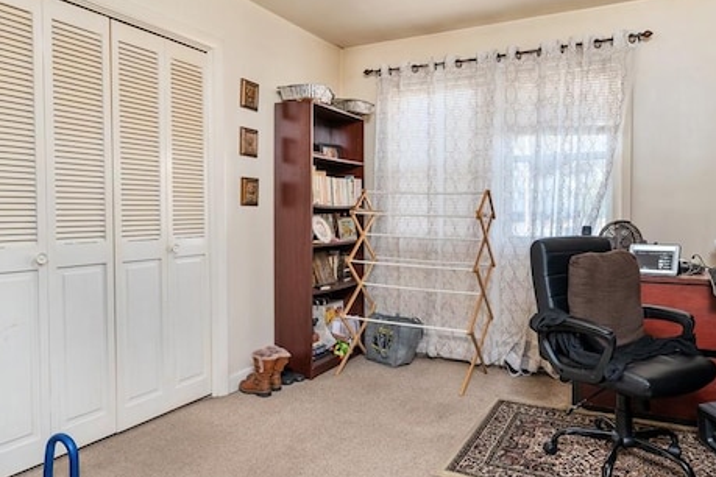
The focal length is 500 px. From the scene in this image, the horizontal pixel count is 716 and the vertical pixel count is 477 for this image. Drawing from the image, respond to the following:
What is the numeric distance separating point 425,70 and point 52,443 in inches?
126

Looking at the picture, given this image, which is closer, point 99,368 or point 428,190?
point 99,368

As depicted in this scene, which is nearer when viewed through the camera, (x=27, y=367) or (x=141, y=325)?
(x=27, y=367)

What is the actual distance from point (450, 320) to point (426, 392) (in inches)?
31.0

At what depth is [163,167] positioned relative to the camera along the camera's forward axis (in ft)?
9.38

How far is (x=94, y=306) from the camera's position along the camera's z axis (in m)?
2.56

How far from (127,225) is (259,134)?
1.10 meters

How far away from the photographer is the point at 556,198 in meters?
3.29

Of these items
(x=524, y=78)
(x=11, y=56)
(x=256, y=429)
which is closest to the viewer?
(x=11, y=56)

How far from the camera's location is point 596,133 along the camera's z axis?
3.16m

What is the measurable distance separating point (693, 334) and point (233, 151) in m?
2.80

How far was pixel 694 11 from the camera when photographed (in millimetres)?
2911

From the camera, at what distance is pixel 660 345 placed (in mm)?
2230

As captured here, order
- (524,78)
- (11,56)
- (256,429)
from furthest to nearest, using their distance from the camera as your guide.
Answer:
(524,78), (256,429), (11,56)

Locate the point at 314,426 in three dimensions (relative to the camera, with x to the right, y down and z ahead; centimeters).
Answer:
(-22, 100, 271)

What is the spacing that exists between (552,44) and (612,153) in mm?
858

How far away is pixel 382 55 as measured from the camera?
4.06 m

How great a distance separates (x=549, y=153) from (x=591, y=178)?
328mm

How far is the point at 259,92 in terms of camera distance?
341cm

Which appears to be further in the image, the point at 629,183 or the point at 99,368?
the point at 629,183

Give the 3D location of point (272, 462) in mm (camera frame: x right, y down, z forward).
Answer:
(-382, 1015, 2339)

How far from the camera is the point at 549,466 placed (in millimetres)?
2181

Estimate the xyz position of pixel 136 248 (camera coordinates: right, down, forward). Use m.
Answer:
(-1.16, 0.05, 2.75)
